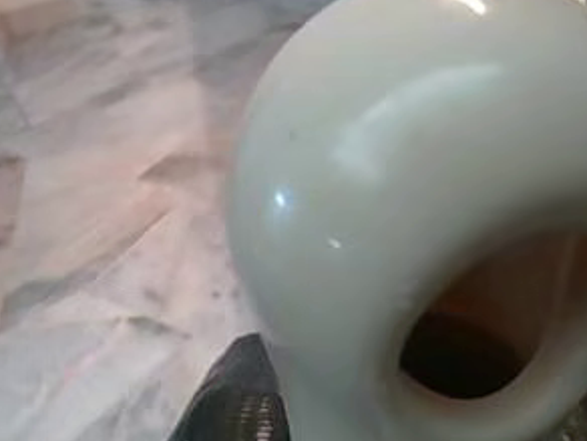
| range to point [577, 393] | 6.1 cm |
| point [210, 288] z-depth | 131.4 cm |
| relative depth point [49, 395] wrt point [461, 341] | 112.4 cm |
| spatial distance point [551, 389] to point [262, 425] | 2.3 cm |
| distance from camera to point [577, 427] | 6.9 cm |
